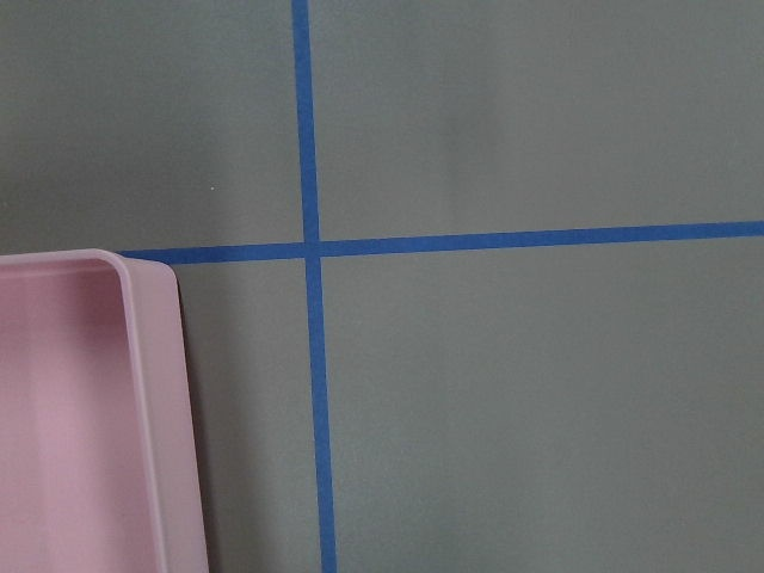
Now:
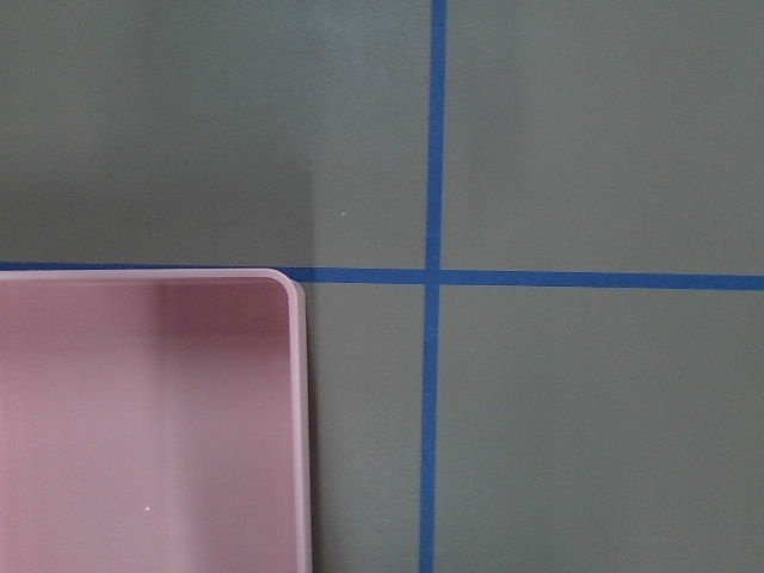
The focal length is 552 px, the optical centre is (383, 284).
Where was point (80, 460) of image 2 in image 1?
out of view
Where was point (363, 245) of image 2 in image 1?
[237, 221]
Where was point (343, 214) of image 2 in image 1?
[213, 189]
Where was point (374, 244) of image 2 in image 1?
[248, 219]
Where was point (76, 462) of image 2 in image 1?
out of view
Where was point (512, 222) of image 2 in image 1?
[391, 188]
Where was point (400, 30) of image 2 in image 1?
out of view
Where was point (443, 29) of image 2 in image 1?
out of view
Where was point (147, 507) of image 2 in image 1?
out of view
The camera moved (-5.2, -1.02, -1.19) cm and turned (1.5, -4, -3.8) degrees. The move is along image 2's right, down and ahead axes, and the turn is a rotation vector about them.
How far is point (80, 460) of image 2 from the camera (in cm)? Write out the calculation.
In image 1: out of view, so can't triangulate
Depth by eye ≈ 38.1 cm
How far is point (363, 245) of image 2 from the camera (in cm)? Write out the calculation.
In image 1: (237, 221)
Lens distortion: small
With the camera's turn undone = (237, 221) rotated by (-1.5, 4, 3.8) degrees = (282, 228)
Shift in x = 282 − 363 = -81 px
Pixels from centre = 282 − 383 = -101 px
Depth = (focal length × move right − pixels from centre × move ahead) / shift = (552 × (-5.2) − (-101) × (-1.19)) / (-81) = (-2870.4 − 120.19) / (-81) = -2990.59 / (-81) = 36.9 cm
